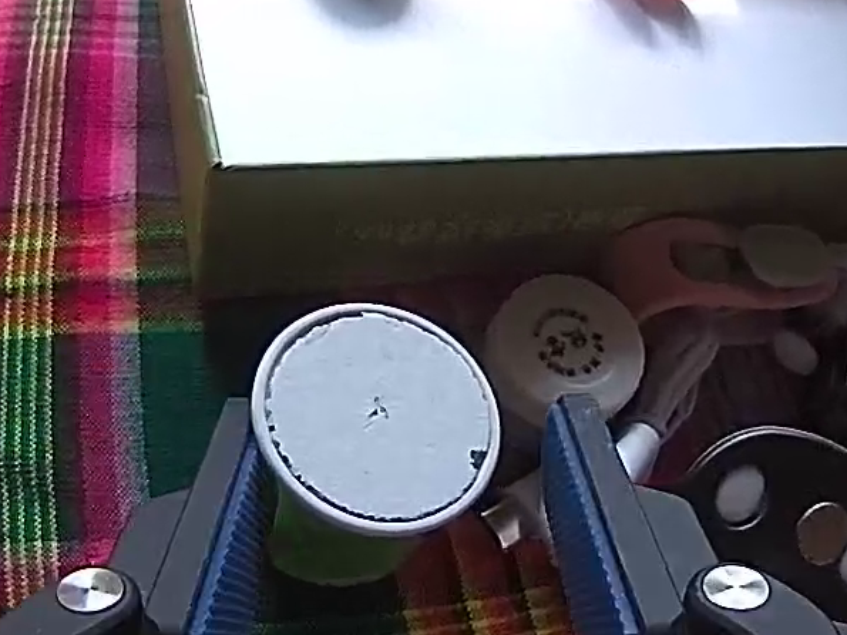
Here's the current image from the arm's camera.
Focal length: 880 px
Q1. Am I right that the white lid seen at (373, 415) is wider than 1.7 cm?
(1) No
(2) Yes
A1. 2

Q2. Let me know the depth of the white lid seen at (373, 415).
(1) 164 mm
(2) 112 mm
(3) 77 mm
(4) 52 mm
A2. 2

